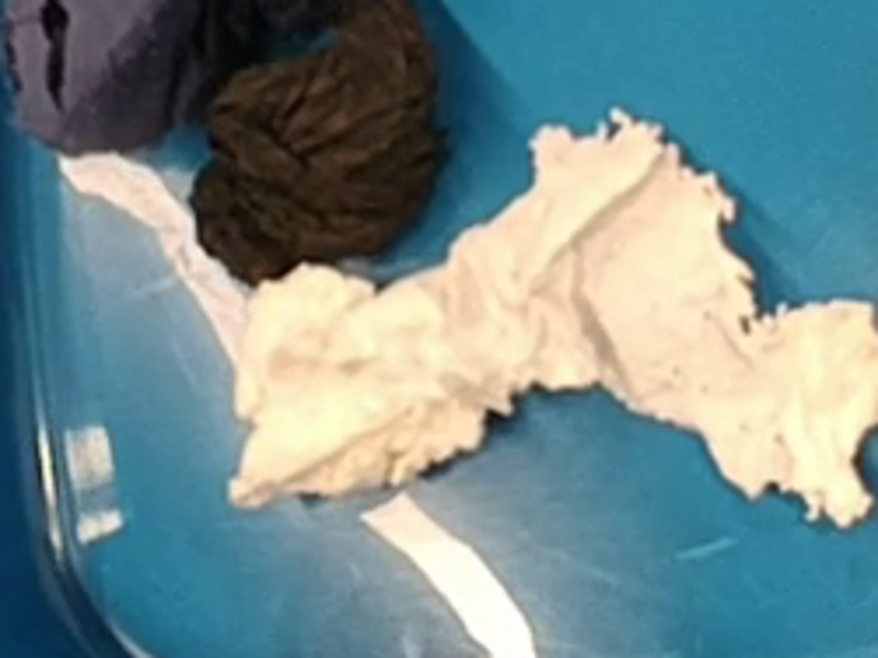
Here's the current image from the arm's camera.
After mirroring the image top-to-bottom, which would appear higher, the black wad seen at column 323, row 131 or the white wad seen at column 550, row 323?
the white wad
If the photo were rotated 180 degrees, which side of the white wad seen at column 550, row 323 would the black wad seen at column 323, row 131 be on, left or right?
right
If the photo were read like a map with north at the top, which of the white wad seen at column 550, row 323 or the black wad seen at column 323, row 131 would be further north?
the black wad
